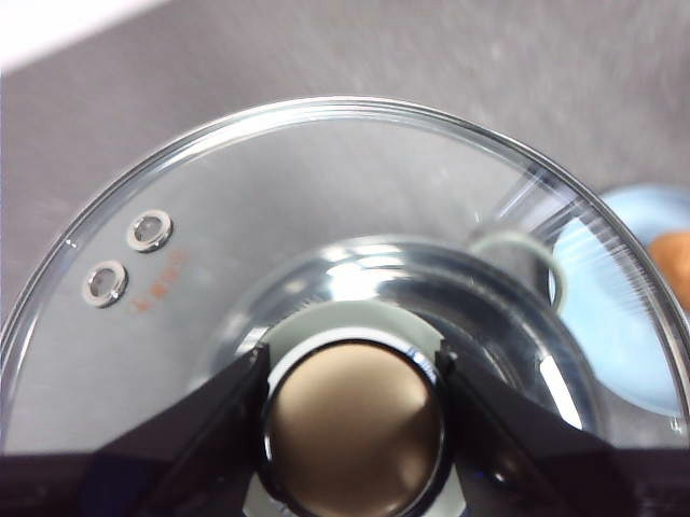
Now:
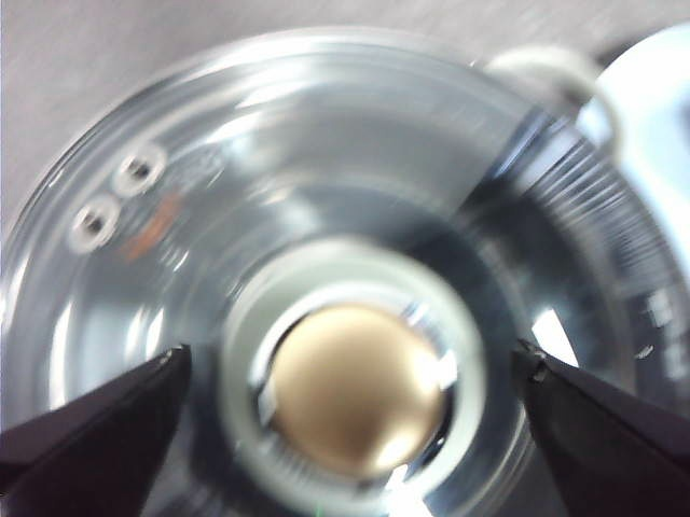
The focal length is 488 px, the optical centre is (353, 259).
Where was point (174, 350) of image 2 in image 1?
on the gripper
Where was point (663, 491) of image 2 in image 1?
on the gripper
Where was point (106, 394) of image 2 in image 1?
on the gripper
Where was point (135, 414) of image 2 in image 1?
on the gripper
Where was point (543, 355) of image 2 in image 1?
on the gripper
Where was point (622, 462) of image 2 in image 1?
on the gripper
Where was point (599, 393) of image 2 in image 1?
on the gripper
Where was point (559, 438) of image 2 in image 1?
on the gripper
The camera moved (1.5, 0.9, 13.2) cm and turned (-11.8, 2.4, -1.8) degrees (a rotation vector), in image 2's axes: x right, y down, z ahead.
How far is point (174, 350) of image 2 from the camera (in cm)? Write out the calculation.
Same point in image 1: it moves with the camera, so can't triangulate
Depth ~ 12.6 cm
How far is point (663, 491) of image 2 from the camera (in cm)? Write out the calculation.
Same point in image 1: it moves with the camera, so can't triangulate
Depth ~ 8.1 cm
